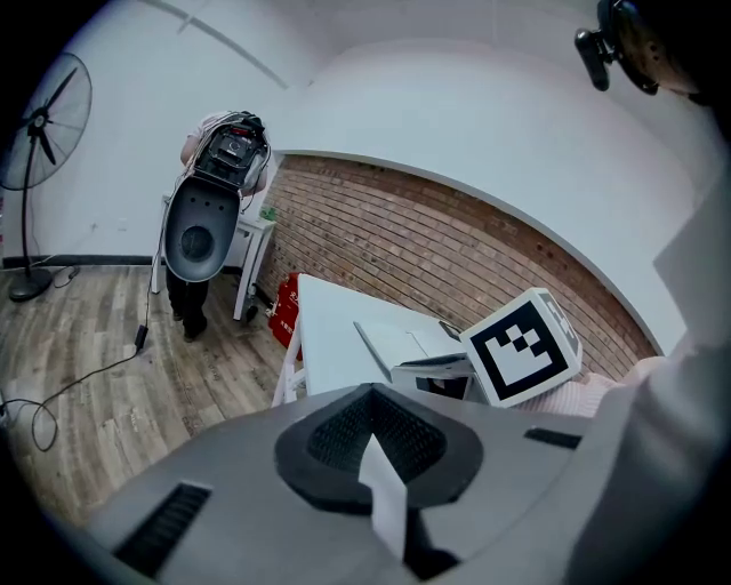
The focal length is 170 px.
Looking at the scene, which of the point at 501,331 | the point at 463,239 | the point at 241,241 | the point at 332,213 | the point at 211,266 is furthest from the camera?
the point at 241,241

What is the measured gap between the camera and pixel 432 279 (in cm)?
94.6

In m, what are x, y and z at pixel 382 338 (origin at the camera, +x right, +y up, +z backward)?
(0.030, -0.099, -0.372)

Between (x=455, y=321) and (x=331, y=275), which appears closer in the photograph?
(x=455, y=321)

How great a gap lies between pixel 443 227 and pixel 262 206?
6.058 feet

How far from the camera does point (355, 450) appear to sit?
0.270 ft

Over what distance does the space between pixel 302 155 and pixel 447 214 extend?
1.488 m

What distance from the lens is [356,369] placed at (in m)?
0.250

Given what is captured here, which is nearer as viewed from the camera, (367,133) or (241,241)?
(367,133)

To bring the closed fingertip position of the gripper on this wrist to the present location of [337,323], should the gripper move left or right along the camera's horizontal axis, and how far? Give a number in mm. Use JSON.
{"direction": "left", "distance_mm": 71}

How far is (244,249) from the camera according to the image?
172.6cm

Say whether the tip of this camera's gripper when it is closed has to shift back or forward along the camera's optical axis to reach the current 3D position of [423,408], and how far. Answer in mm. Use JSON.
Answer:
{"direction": "back", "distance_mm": 35}

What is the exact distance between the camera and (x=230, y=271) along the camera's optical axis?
1.710m

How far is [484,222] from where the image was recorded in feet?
2.662

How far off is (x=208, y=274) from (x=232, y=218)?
280mm

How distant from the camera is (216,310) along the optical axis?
115.2 centimetres

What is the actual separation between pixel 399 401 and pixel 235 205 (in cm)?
95.8

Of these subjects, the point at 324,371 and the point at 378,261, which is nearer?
the point at 324,371

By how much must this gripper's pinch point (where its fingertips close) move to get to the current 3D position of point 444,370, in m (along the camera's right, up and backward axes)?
(0.064, -0.019, -0.038)

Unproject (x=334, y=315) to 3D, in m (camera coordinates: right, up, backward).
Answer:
(-0.075, -0.048, -0.371)

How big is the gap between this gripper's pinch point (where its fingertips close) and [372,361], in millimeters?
188

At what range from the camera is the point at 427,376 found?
0.522ft

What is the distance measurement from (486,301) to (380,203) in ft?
2.854

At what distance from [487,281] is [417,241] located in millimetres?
452

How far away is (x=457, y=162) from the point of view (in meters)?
0.722

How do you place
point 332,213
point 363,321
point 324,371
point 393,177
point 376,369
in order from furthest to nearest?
point 332,213, point 393,177, point 363,321, point 376,369, point 324,371

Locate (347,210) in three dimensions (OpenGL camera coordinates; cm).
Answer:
(-14.7, 59.7, -115.9)
